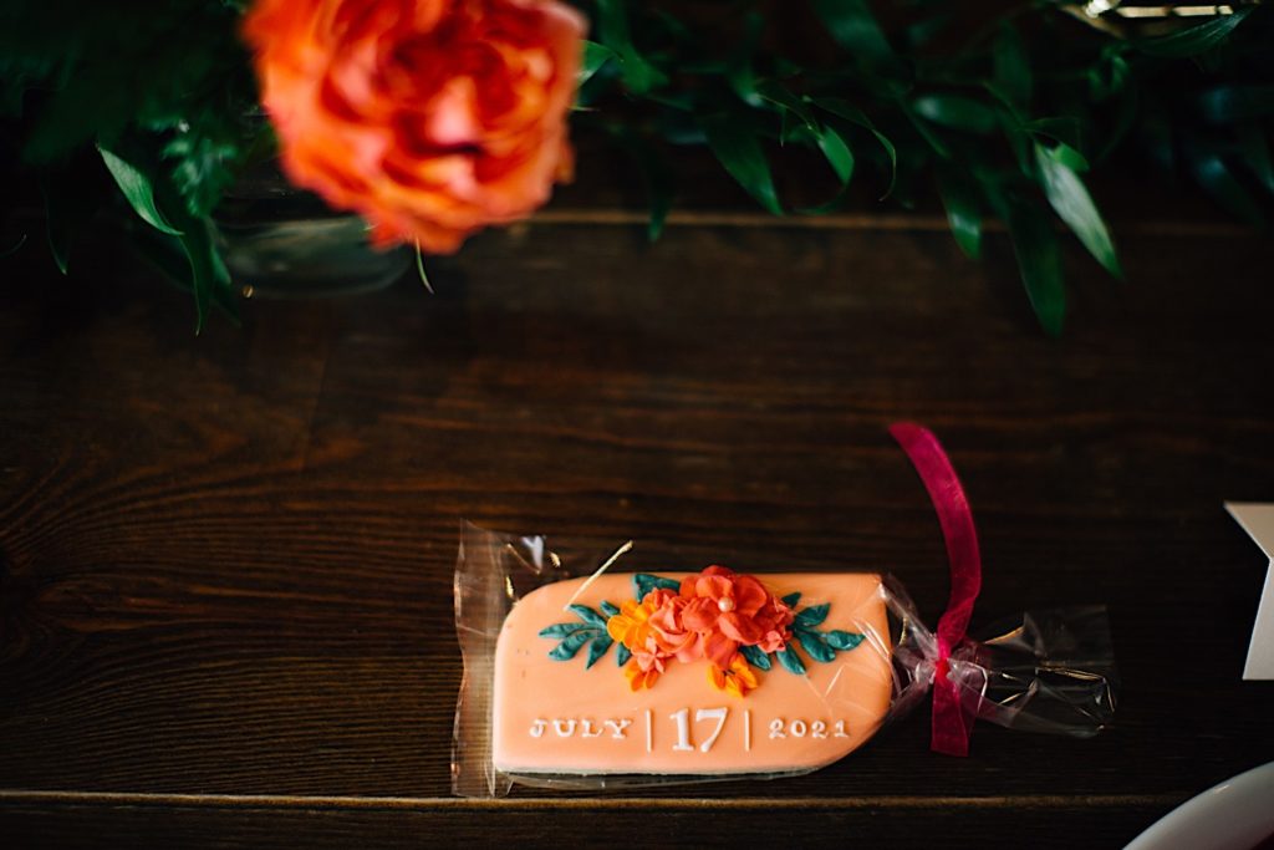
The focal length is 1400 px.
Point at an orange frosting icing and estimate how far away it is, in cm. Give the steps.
Pixel: (691, 680)
Opposite edges: (495, 695), (890, 660)
Size in the image = sqrt((890 - 495)^2 + (695 - 660)^2) = 397 px
Physical size ≈ 8.7 cm
Depth = focal length * physical size / size in the image = 1400 * 8.7 / 397 = 30.7 cm
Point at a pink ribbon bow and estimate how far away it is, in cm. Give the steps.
Pixel: (961, 578)
Opposite edges: (927, 429), (961, 753)
Size in the image = sqrt((961 - 927)^2 + (753 - 429)^2) = 326 px
Physical size ≈ 7.7 cm
Depth = focal length * physical size / size in the image = 1400 * 7.7 / 326 = 33.1 cm
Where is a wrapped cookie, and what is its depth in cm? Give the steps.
Pixel: (738, 665)
Opposite edges: (468, 675), (1105, 644)
Size in the image = sqrt((1105 - 468)^2 + (675 - 644)^2) = 638 px
Physical size ≈ 14.2 cm
Depth = focal length * physical size / size in the image = 1400 * 14.2 / 638 = 31.2 cm
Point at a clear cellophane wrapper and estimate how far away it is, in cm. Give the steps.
Pixel: (900, 645)
Opposite edges: (462, 650), (1114, 676)
Size in the image = sqrt((1114 - 462)^2 + (676 - 650)^2) = 653 px
Physical size ≈ 14.9 cm
Depth = focal length * physical size / size in the image = 1400 * 14.9 / 653 = 31.9 cm
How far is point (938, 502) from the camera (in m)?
0.34
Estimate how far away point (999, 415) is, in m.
0.36
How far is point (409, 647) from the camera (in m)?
0.32
